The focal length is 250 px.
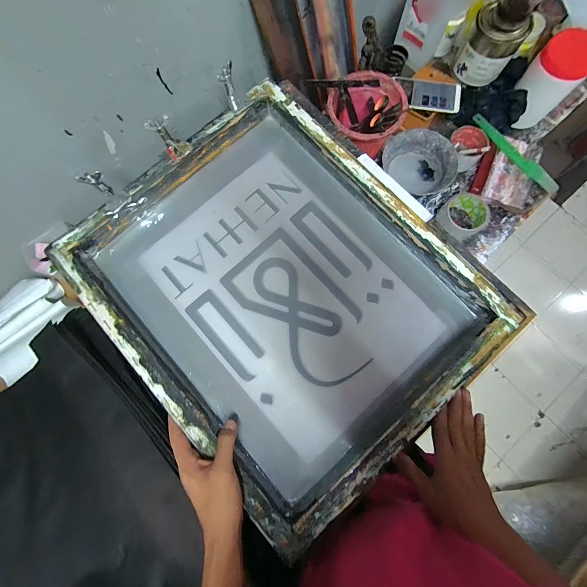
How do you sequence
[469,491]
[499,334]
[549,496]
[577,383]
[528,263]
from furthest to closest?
[528,263] > [577,383] > [549,496] > [499,334] > [469,491]

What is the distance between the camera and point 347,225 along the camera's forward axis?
0.428 metres

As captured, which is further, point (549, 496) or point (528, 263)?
point (528, 263)

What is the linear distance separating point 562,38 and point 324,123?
48.5 cm

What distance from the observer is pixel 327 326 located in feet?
1.312

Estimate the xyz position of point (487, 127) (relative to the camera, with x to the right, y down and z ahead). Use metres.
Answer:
(0.443, -0.379, 0.580)

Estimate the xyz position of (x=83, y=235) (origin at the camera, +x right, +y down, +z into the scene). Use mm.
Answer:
(-317, -88, 383)

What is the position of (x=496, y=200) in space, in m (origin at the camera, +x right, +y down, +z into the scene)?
(0.450, -0.206, 0.562)

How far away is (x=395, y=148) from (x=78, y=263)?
650 millimetres

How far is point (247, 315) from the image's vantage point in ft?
1.324

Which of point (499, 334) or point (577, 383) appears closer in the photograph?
point (499, 334)

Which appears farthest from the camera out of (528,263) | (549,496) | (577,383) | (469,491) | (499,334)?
(528,263)

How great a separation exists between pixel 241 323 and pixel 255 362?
0.065 meters

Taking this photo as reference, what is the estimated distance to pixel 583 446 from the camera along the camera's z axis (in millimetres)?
1102

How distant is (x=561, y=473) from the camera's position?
1.098 m

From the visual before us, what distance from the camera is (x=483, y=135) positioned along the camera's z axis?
56.3cm

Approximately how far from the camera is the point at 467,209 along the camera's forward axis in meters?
0.575

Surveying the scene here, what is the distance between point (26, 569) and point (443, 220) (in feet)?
3.158

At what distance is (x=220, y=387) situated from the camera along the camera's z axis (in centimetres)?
38.4

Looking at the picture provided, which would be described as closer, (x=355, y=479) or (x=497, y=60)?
(x=355, y=479)

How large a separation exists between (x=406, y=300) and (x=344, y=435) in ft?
0.742

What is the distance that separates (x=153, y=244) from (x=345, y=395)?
39.6 centimetres

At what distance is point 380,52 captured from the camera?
533 millimetres
